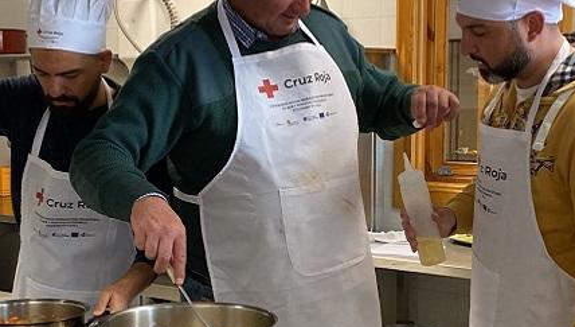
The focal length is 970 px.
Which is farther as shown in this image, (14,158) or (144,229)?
(14,158)

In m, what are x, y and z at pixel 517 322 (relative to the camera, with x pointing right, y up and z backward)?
(0.55, -0.38, -2.31)

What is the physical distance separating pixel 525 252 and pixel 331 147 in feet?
1.75

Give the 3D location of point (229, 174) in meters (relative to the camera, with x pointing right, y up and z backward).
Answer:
(-0.14, -0.03, -2.30)

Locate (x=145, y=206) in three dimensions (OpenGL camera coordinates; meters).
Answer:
(-0.27, -0.08, -1.85)

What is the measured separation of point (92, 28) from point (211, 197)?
60 centimetres

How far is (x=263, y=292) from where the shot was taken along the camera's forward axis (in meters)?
2.31

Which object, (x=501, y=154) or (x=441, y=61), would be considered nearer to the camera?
(x=501, y=154)

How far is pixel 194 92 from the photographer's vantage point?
7.36 feet

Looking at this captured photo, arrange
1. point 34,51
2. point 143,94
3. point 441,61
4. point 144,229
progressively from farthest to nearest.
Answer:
point 441,61 → point 34,51 → point 143,94 → point 144,229

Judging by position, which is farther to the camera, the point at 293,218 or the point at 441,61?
the point at 441,61

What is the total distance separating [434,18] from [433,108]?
231 centimetres

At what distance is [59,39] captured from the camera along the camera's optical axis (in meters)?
2.52

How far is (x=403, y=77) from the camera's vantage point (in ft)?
15.4

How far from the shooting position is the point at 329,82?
7.97 feet

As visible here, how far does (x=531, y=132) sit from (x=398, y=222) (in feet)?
8.33

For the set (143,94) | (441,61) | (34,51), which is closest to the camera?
(143,94)

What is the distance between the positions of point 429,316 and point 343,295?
2286 millimetres

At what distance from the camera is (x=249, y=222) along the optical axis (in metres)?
2.31

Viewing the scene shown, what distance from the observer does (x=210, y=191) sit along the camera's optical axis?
231 centimetres

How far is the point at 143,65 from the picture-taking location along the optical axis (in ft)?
7.31

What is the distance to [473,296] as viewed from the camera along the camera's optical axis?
2.53 m

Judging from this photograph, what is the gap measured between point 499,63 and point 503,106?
138mm
